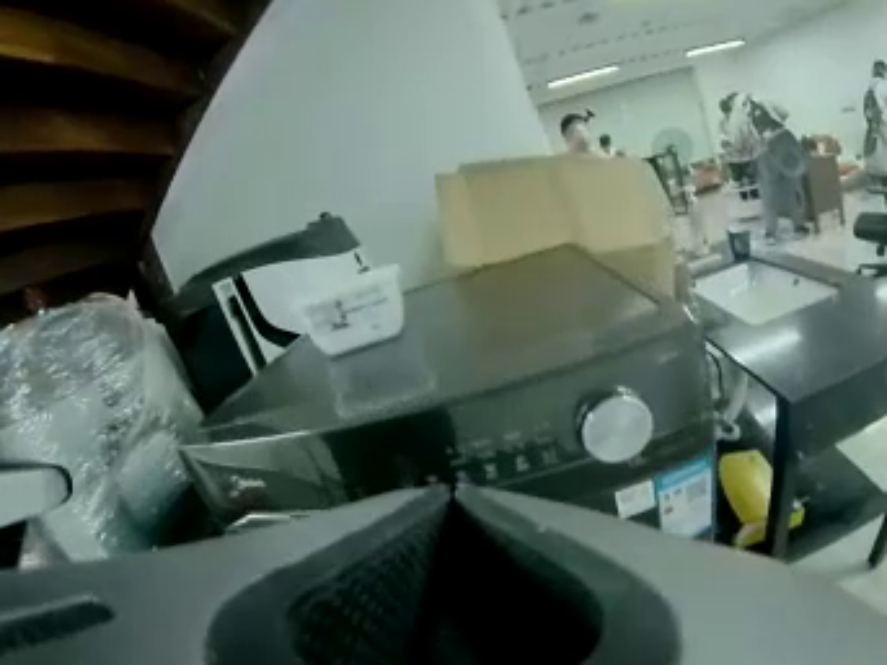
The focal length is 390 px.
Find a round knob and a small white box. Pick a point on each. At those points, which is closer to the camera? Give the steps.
Round knob: pixel (616, 423), depth ≈ 30.7 cm
Small white box: pixel (352, 314), depth ≈ 54.2 cm
Comparison: 30.7 < 54.2
Closer to the camera: round knob
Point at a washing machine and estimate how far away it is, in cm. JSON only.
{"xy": [495, 348], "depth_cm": 40.4}
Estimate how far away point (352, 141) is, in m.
1.429
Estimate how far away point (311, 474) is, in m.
0.362
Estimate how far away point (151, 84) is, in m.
1.028
